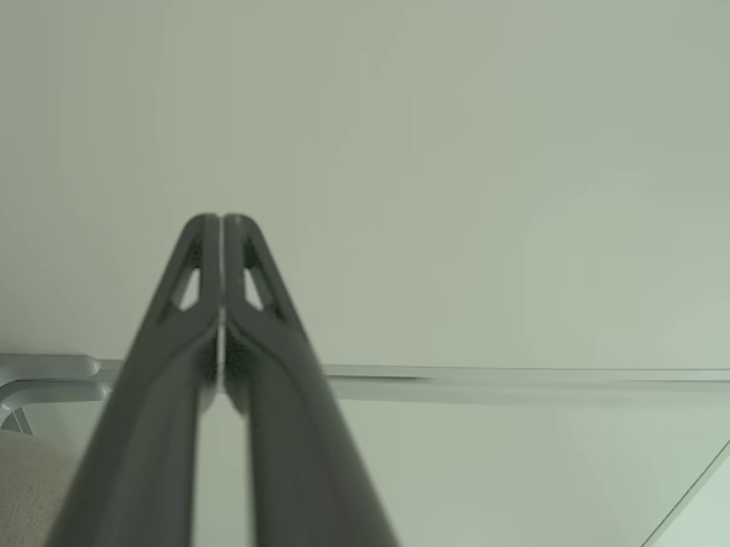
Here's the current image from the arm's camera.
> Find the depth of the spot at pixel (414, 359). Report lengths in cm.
88.6 cm.
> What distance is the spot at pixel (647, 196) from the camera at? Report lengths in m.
0.707 m.
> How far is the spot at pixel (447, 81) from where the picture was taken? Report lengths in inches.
23.2 in.
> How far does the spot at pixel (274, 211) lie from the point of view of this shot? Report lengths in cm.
67.7 cm.
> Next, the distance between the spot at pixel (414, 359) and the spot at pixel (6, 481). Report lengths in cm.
53.9 cm.
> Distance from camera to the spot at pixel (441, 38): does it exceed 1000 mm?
No.
